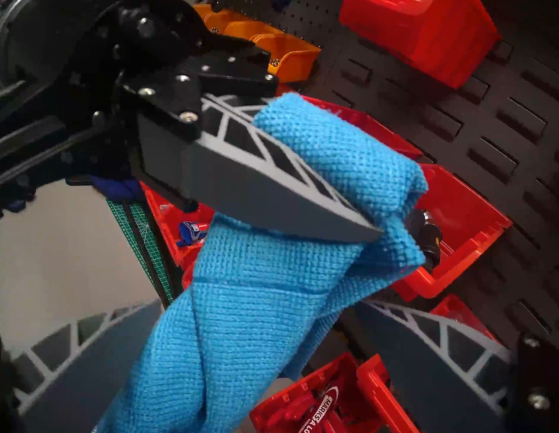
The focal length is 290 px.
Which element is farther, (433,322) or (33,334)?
(33,334)

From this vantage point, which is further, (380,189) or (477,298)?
(477,298)

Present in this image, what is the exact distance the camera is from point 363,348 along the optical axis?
0.405 metres

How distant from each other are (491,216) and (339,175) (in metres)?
0.283

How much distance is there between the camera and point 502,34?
0.263m

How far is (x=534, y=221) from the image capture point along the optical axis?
26.1 cm

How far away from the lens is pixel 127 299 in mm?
476

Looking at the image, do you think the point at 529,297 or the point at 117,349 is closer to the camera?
the point at 117,349

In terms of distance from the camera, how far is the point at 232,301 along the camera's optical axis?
0.101 metres

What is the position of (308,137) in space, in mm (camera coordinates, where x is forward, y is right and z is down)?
(94, 10, -26)

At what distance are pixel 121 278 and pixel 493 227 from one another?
0.565m

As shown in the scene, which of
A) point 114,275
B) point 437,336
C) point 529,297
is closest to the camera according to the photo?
point 437,336

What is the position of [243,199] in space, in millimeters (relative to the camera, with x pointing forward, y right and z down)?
(88, -11, -5)

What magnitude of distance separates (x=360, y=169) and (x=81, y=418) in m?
0.103

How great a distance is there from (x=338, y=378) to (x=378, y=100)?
38.0 cm

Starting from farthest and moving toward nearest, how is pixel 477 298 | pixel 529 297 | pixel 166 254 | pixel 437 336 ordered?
1. pixel 166 254
2. pixel 477 298
3. pixel 529 297
4. pixel 437 336

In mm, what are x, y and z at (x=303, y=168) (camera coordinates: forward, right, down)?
(91, 8, -15)

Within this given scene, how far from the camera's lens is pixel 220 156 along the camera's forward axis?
0.081 metres

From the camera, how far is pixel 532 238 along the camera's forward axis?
26.3 cm

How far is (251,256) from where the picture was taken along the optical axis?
100 millimetres

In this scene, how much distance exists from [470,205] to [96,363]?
1.159 feet

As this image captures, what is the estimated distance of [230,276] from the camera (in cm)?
10.1

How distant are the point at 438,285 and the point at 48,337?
212mm
